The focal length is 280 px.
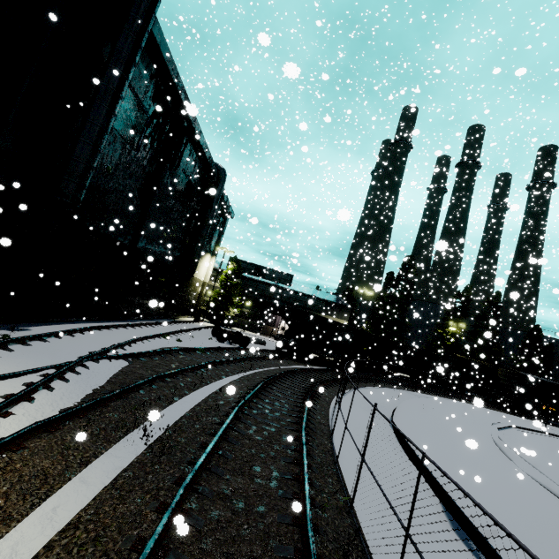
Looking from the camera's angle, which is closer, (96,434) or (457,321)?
(96,434)

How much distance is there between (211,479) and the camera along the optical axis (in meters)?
5.18

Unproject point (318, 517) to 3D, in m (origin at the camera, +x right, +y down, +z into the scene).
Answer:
(0.69, 4.23, 4.98)

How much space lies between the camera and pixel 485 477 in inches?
371

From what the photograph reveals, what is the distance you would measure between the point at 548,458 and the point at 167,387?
21.7 m

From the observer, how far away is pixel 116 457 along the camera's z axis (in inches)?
208

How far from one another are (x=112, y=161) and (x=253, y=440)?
15.7 m

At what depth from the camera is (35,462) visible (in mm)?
4397

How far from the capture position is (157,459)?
5414 mm

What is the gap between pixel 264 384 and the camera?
12.8 m

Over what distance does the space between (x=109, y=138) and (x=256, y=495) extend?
16915mm

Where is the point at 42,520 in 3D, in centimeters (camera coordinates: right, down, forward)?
(-304, 311, 362)

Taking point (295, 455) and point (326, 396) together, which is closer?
point (295, 455)

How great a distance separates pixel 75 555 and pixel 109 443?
2.52 meters

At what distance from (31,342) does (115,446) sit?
6.32 m

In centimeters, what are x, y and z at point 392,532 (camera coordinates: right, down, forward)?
(219, 490, 544)

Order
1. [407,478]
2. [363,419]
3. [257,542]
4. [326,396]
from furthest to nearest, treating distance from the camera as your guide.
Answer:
[326,396] → [363,419] → [407,478] → [257,542]

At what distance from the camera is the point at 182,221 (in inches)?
1043

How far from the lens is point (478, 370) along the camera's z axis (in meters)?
37.9

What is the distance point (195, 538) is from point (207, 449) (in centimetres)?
193

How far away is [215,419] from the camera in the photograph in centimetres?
783

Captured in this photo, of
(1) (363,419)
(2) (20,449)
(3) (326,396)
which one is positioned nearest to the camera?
(2) (20,449)

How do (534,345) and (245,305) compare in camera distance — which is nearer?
(245,305)
